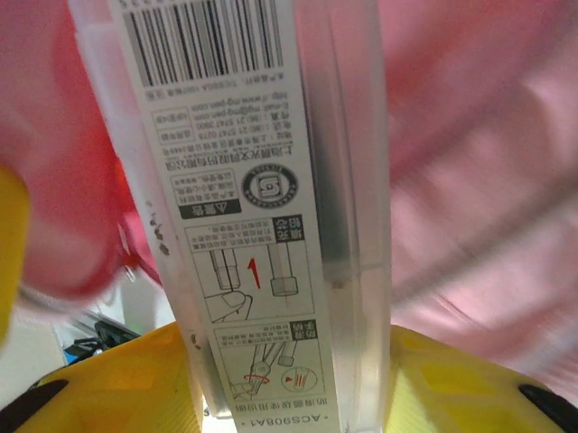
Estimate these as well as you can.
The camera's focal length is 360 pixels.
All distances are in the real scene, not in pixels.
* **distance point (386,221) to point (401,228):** 15.8 cm
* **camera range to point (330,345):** 7.2 cm
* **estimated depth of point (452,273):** 21.3 cm
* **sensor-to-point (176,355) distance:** 7.3 cm
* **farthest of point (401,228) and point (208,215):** Point (401,228)
